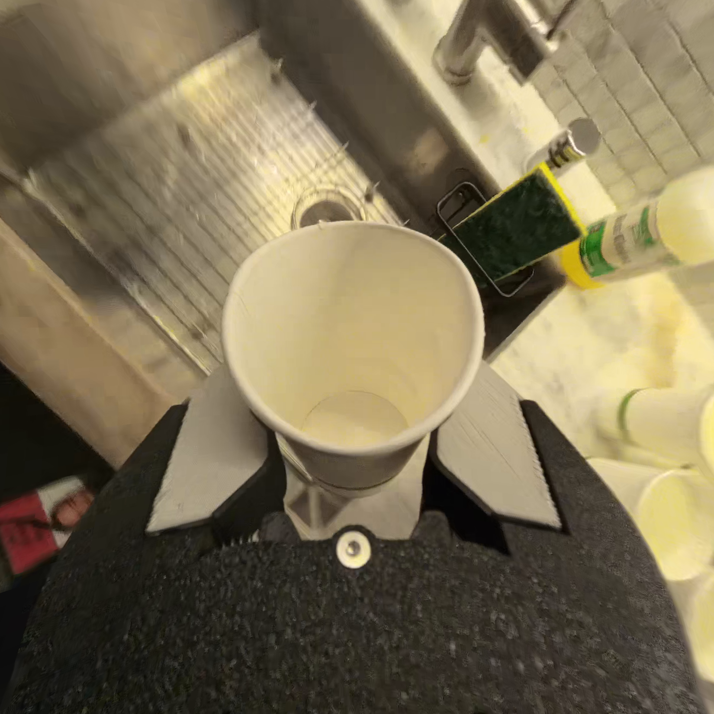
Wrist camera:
[request] What's the camera depth reading for the white paper cup at (349, 332)?
[reply] Roughly 151 millimeters.
[request] Which of the surface at (447, 498) and the surface at (531, 132) is at the greater distance from the camera?
[reply] The surface at (531, 132).
[request] What's the camera's distance to the surface at (560, 257)?
[reply] Roughly 364 millimeters.
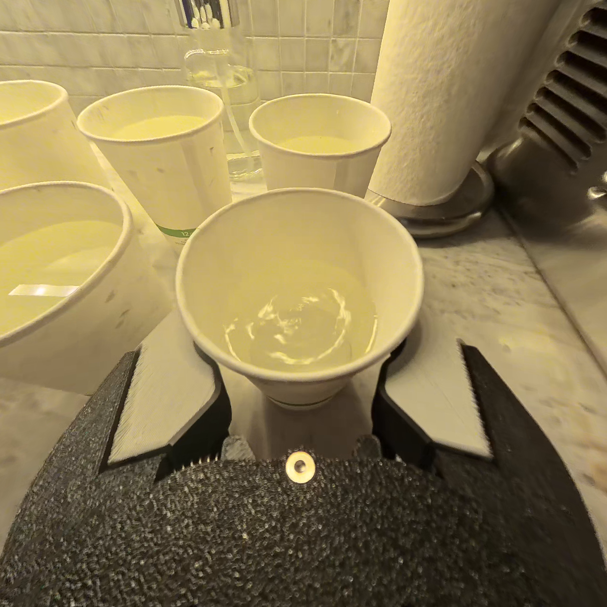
[request] What's the camera depth reading for the dark slatted appliance at (565, 98)?
[reply] Roughly 204 millimeters.
[request] Which of the surface at (187, 401) and the paper towel roll at (443, 98) is at the greater distance from the camera?
[reply] The paper towel roll at (443, 98).
[request] What's the camera's distance to the surface at (340, 135)?
[reply] Roughly 191 millimeters.
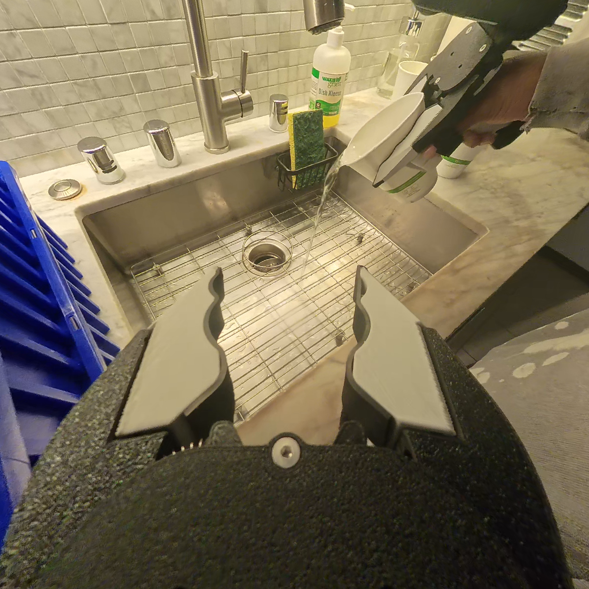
[request] What's the camera depth reading for the surface at (557, 457)?
[reply] Roughly 105 millimeters.
[request] Which of the faucet at (210, 79) and the surface at (339, 18) is at the greater distance from the camera?
[reply] The faucet at (210, 79).
[request] What's the camera's distance to the surface at (305, 123)?
[reply] Roughly 537 millimeters.
